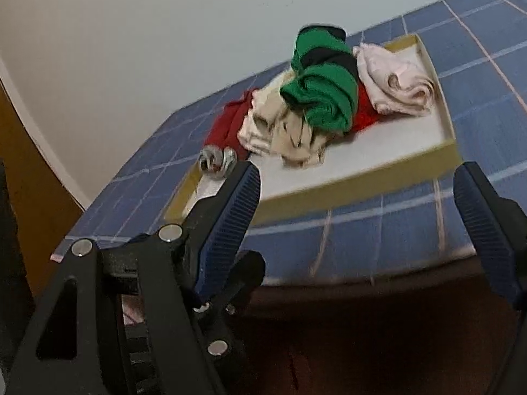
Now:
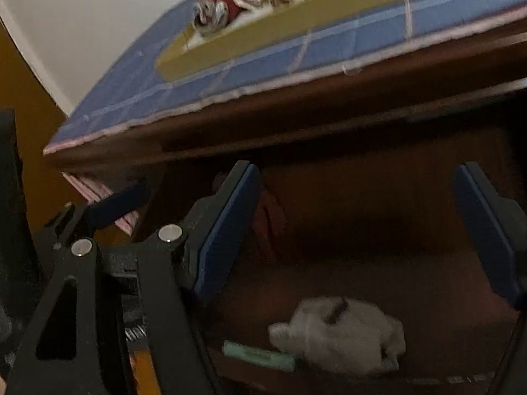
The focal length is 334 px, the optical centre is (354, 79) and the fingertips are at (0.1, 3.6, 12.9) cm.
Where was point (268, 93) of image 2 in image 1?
[292, 288]
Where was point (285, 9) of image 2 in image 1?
[301, 185]
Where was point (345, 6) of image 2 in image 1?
[368, 188]
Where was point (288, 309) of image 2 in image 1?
out of view
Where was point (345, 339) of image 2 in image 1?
out of view
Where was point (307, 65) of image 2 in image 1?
[331, 265]
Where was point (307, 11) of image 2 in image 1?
[326, 191]
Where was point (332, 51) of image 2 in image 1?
[357, 251]
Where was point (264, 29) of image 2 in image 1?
[279, 204]
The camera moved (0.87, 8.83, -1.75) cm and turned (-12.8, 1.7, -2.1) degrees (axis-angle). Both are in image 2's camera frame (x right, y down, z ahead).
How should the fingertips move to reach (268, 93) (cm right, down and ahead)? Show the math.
Match in image 1: (292, 288)
Lens distortion: too large to triangulate
Depth by eye ≈ 24.1 cm
Right of the camera ≈ -6.4 cm
Down from the camera ≈ 1.0 cm
From the fingertips = (right, down, depth) - fingertips = (-6.4, 1.0, 24.1) - (0.1, 3.6, 12.9) = (-6.5, -2.6, 11.2) cm
Would closing now pinch that exact spot? no
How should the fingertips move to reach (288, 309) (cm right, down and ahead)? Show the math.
Match in image 1: out of view, so can't triangulate
Depth by eye ≈ 24.4 cm
Right of the camera ≈ -5.9 cm
Down from the camera ≈ 20.6 cm
From the fingertips = (right, down, depth) - fingertips = (-5.9, 20.6, 24.4) - (0.1, 3.6, 12.9) = (-6.0, 17.0, 11.5) cm
Would closing now pinch that exact spot? no
